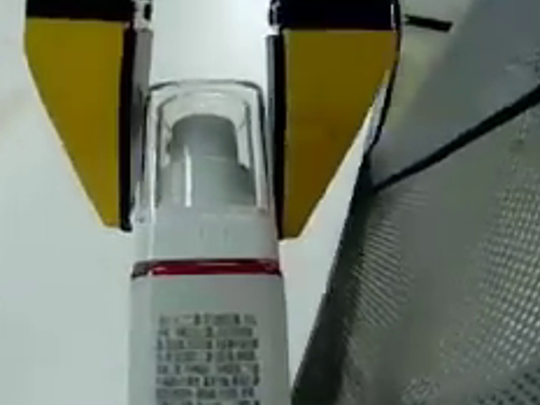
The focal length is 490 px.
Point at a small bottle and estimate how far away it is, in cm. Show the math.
Location: (210, 368)
Edge pixels: (131, 386), (287, 386)
Span in pixels = 287 - 131 = 156 px
True span ≈ 2.6 cm
Depth = focal length * true span / span in pixels = 490 * 2.6 / 156 = 8.2 cm
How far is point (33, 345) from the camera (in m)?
0.234
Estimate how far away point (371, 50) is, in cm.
8.3
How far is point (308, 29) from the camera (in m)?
0.082
